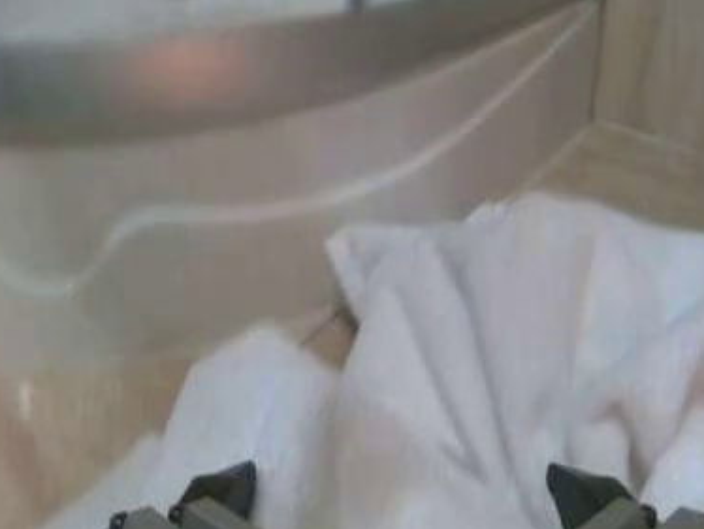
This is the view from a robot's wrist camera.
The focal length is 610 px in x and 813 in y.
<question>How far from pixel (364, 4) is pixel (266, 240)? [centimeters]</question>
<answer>17.1 centimeters.</answer>
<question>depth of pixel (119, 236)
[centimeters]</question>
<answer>46.6 centimeters.</answer>
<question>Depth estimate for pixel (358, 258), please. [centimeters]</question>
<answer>52.9 centimeters.</answer>
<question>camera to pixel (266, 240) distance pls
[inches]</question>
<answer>19.7 inches.</answer>
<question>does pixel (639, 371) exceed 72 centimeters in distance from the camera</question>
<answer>No.</answer>
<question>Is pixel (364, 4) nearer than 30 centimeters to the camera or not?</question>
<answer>No.</answer>
